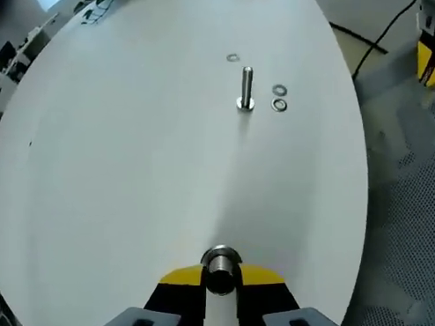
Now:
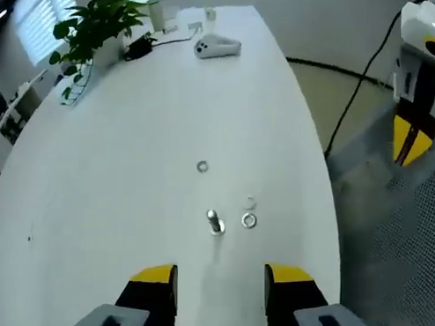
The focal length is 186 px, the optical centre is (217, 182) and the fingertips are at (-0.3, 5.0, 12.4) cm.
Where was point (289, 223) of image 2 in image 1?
[317, 115]
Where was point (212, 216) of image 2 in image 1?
[249, 71]
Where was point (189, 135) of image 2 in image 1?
[220, 36]
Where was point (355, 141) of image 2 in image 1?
[380, 68]
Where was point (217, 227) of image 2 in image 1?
[246, 102]
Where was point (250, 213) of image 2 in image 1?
[280, 98]
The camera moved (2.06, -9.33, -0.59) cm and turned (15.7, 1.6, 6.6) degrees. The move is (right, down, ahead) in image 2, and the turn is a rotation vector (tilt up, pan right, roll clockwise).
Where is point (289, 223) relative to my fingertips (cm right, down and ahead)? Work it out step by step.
Same point in image 1: (317, 115)
Lens distortion: too large to triangulate
Estimated depth ≈ 22.4 cm
Right of the camera ≈ 9.2 cm
Down from the camera ≈ 5.3 cm
From the fingertips = (right, down, depth) - fingertips = (9.2, 5.3, 22.4) - (-0.3, 5.0, 12.4) = (9.5, 0.3, 10.0) cm
Between the fingers? no
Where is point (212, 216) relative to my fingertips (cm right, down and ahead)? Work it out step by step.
Same point in image 1: (249, 71)
Lens distortion: too large to triangulate
Estimated depth ≈ 18.1 cm
Right of the camera = (x - centre x) · depth / focal length = (212 - 217) · 18.1 / 186 = -0.5 cm
Down from the camera = (y - centre y) · depth / focal length = (216 - 182) · 18.1 / 186 = 3.3 cm
From the fingertips = (right, down, depth) - fingertips = (-0.5, 3.3, 18.1) - (-0.3, 5.0, 12.4) = (-0.2, -1.7, 5.7) cm
Between the fingers? no
